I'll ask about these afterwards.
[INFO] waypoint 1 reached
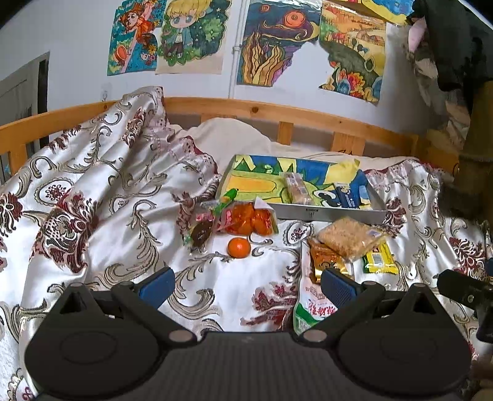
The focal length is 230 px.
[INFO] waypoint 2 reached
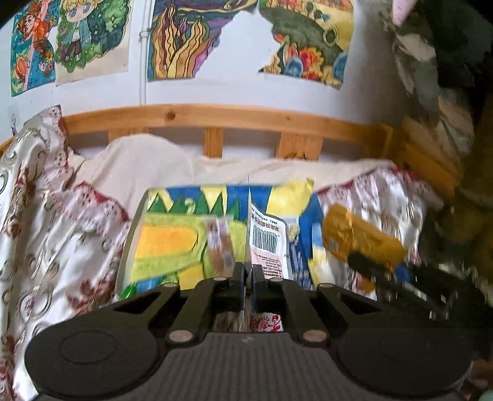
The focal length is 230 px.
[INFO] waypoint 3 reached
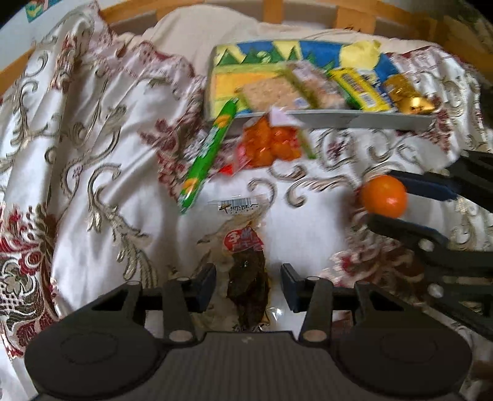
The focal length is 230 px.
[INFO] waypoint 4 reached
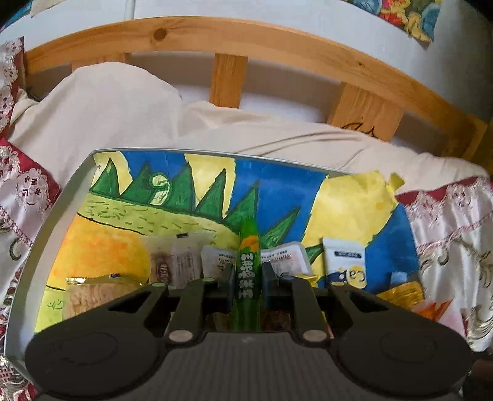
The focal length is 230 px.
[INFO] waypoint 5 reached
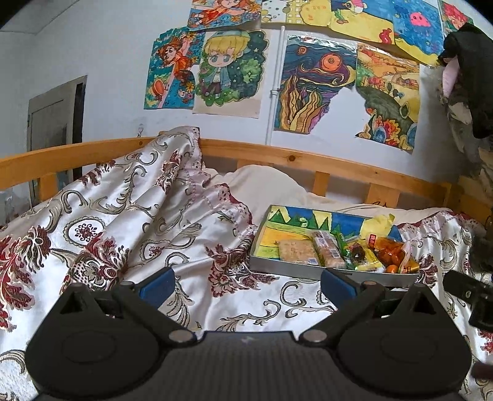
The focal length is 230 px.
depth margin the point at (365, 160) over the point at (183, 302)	17 in.
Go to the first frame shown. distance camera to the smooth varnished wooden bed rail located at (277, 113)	27 in.
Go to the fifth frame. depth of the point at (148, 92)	32 in.
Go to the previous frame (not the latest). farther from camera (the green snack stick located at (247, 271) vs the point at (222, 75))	The point at (222, 75).
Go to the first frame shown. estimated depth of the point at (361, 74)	25 in.
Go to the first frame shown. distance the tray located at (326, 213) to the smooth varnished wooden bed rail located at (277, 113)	17 in.
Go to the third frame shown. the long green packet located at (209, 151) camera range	9 in.
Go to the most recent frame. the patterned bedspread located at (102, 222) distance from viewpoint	13 in.
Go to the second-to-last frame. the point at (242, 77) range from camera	11 in.
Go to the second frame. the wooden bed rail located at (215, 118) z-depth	20 in.
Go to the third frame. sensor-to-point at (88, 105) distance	11 in.
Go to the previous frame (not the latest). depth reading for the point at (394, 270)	7 in.
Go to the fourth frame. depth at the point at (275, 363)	2 in.
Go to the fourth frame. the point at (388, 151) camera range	11 in.
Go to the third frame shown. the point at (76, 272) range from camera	6 in.
